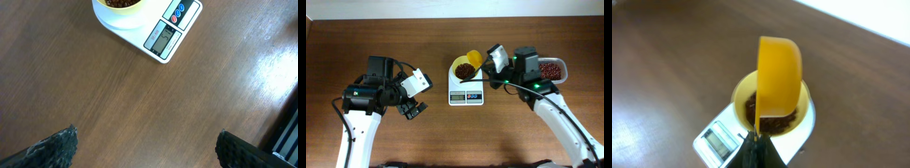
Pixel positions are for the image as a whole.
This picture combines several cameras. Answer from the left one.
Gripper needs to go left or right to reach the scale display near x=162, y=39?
Right

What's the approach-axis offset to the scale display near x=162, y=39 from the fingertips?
~253 mm

